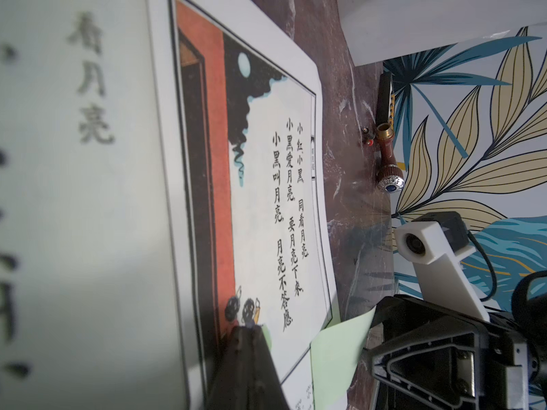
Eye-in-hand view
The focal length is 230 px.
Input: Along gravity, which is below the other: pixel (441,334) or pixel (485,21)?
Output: Pixel (441,334)
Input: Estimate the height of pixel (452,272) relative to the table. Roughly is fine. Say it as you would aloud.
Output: Three inches
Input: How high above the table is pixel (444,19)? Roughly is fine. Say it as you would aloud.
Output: Three inches
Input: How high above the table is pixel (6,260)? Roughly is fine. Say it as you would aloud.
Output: Zero inches
